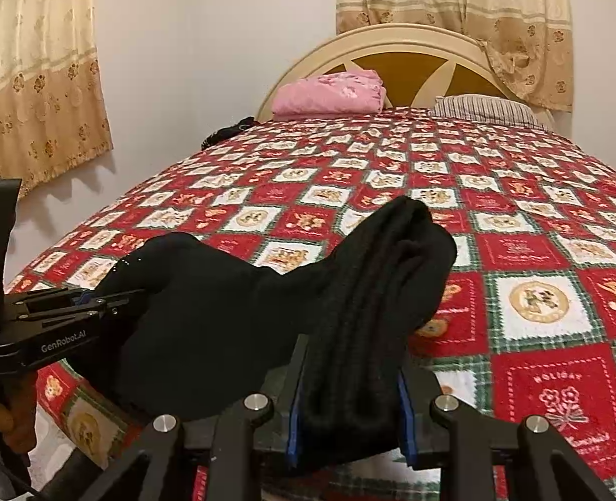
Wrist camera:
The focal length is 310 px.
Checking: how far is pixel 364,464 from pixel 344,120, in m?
1.386 m.
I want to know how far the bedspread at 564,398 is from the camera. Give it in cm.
11.9 cm.
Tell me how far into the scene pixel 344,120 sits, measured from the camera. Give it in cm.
132.0 cm.
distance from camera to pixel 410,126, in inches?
41.9 in.
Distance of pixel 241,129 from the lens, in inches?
71.4 in.
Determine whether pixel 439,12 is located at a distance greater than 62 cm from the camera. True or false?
True.
